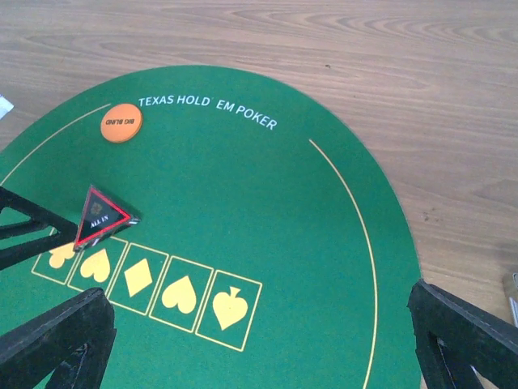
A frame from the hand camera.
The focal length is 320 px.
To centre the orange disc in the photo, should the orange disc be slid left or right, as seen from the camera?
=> right
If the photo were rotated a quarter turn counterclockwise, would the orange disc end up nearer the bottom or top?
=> bottom
